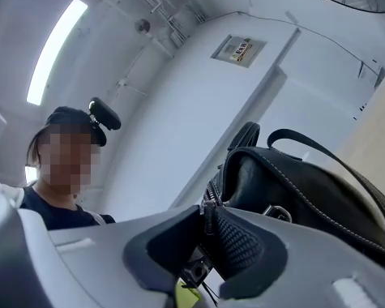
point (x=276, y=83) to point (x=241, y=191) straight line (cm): 135.9
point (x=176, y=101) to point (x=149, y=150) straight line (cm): 72.5
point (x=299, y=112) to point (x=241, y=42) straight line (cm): 107.4
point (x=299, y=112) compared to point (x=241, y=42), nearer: point (x=299, y=112)
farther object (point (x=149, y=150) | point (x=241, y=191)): point (x=149, y=150)
